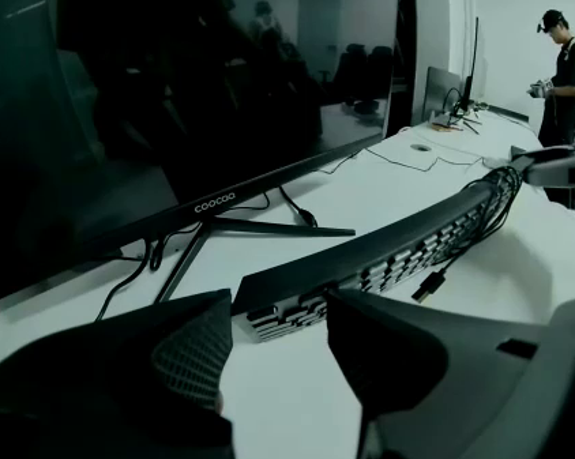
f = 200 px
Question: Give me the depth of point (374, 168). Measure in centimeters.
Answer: 45.9

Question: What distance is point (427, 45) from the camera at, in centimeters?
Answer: 91.2

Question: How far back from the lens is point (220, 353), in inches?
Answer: 3.5

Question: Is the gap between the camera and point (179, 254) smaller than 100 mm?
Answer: No

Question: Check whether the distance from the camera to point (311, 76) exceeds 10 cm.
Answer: Yes

